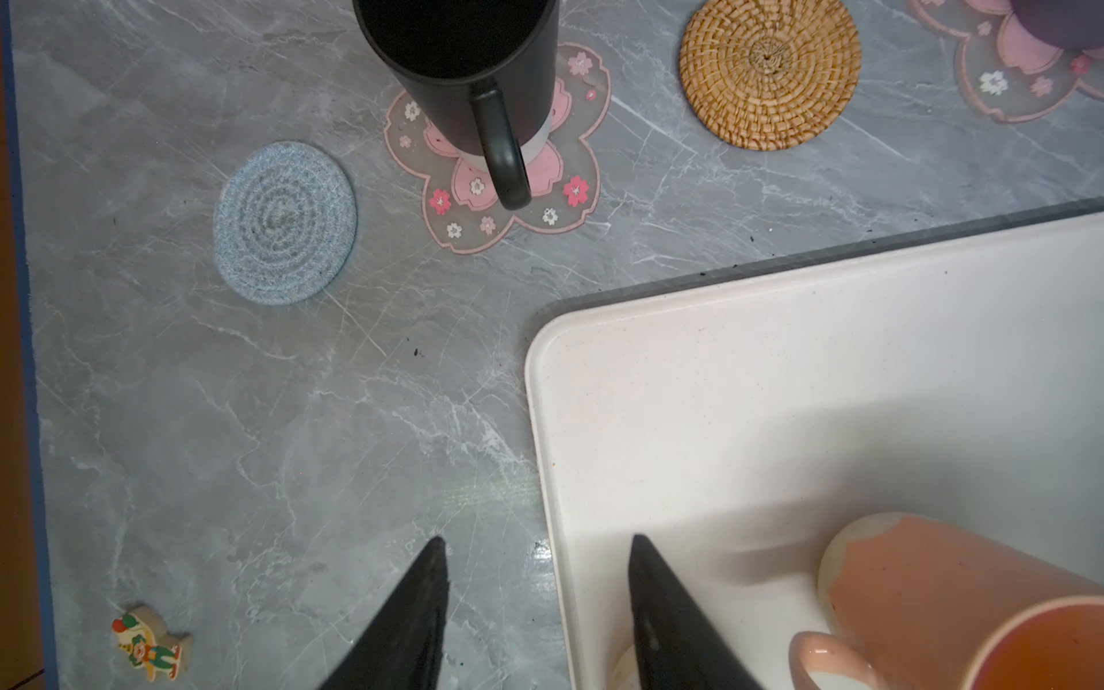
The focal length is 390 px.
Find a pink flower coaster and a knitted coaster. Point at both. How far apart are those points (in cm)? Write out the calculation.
Pink flower coaster: at (469, 221), depth ≈ 25.9 cm
Knitted coaster: at (285, 214), depth ≈ 26.8 cm
Gap across the image ≈ 12.9 cm
Depth gap = 26.8 − 25.9 = 0.9 cm
Total distance = √(gap across the image² + depth gap²) = √(12.9² + 0.9²) = 12.9 cm
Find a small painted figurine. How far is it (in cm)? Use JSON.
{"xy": [155, 652], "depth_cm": 25.9}
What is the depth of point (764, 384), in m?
0.234
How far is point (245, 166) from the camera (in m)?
0.274
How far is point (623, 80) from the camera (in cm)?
25.5
